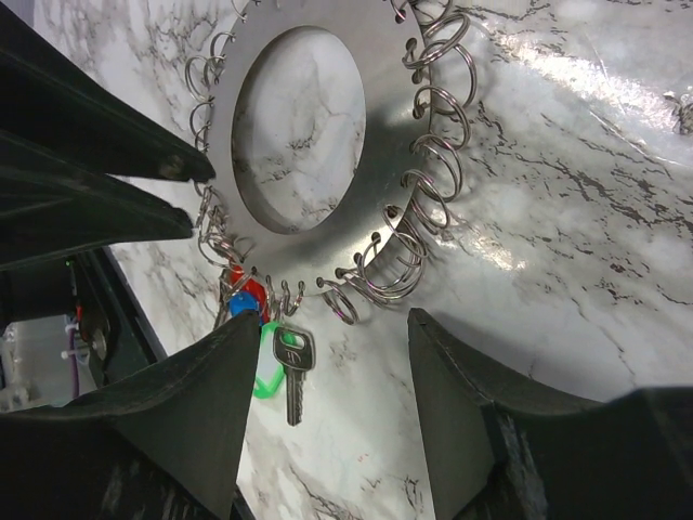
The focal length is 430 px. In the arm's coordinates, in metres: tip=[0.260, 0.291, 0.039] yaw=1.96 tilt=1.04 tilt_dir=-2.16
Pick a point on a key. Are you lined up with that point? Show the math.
Key: at (295, 351)
Where the gripper would land if lowered straight down: (378, 308)
Offset right in the image ≈ -0.051 m
Offset up in the image ≈ -0.027 m
Image right, in the arm's axes = (cos(yaw), sin(yaw)) = (cos(1.96), sin(1.96)) = (-0.379, 0.925)
Image up, in the arm's axes = (-sin(yaw), cos(yaw)) = (-0.925, -0.379)
Move = offset right × image right + offset up × image up = -0.051 × (-0.379, 0.925) + (-0.027) × (-0.925, -0.379) = (0.044, -0.037) m
Goal = tip + move = (0.260, 0.291) + (0.044, -0.037) = (0.304, 0.254) m
Distance to move = √(0.044² + (-0.037)²) = 0.057 m
Lined up (within 0.02 m)? 0.057 ≥ 0.02, so no
